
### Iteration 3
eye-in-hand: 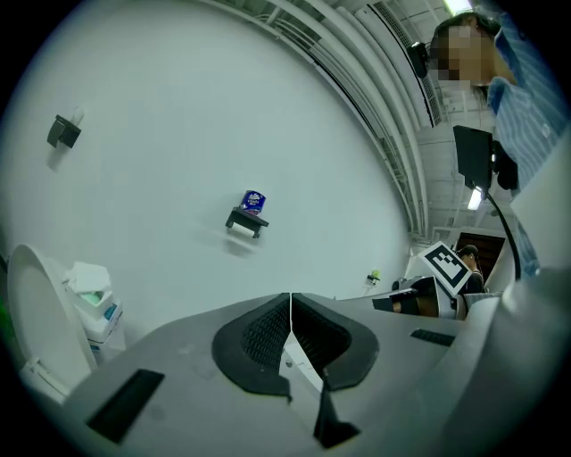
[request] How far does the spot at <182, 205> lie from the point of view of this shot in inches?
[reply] about 19.2 inches
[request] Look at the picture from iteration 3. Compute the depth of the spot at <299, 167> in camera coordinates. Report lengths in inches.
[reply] about 31.7 inches
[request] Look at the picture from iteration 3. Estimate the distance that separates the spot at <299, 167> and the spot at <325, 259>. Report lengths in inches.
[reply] about 27.3 inches

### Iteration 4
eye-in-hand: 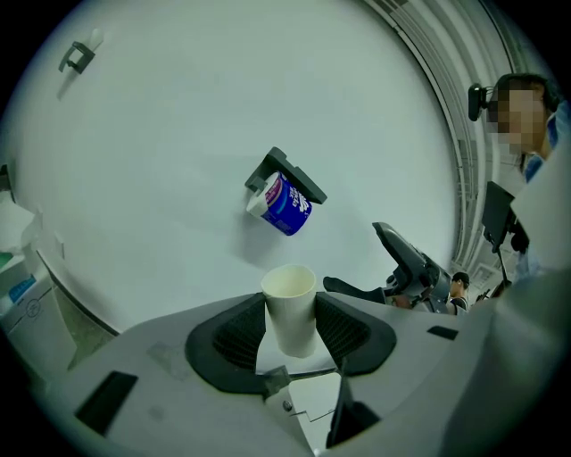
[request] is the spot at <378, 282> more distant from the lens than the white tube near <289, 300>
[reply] yes
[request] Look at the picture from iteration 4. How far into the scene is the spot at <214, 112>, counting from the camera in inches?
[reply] about 9.7 inches

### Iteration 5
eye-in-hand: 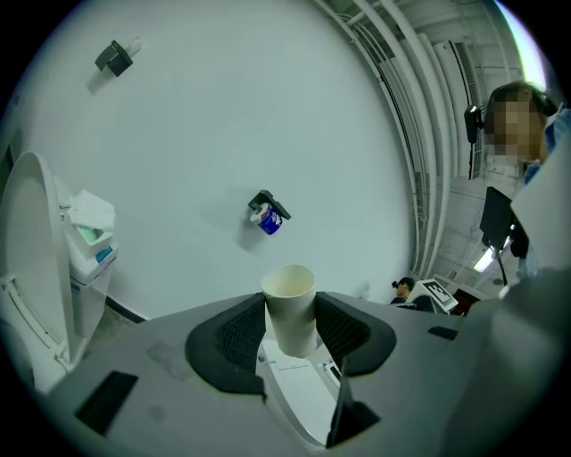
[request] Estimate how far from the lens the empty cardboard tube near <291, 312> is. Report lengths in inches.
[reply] about 3.8 inches
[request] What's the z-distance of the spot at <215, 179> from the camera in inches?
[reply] about 19.8 inches
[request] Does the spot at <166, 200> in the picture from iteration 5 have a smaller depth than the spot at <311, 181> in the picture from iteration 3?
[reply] yes
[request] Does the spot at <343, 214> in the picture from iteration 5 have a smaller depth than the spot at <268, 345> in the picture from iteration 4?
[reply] no
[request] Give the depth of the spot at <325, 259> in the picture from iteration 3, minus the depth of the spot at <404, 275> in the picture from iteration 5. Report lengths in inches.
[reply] -60.5 inches
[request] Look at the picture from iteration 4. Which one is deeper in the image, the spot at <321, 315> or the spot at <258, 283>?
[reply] the spot at <258, 283>
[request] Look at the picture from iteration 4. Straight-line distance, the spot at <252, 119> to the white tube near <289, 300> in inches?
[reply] about 15.3 inches
